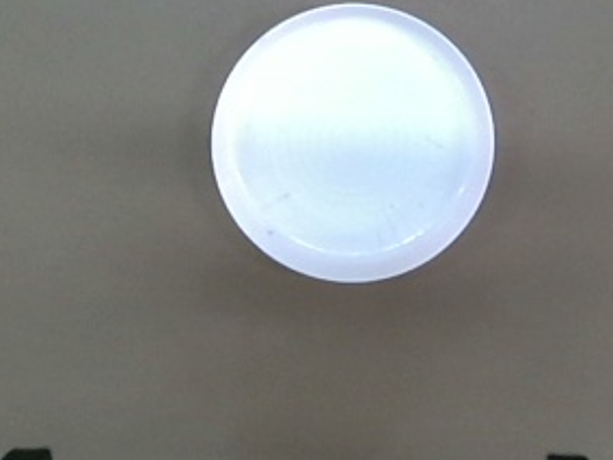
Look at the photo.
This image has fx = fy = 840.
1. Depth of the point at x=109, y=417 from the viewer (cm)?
61.5 centimeters.
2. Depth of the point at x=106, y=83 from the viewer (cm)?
55.9 centimeters.
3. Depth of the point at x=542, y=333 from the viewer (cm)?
58.6 centimeters.
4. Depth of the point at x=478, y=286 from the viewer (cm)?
58.1 centimeters.
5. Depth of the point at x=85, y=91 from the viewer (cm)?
56.1 centimeters.
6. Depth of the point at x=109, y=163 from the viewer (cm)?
57.2 centimeters.
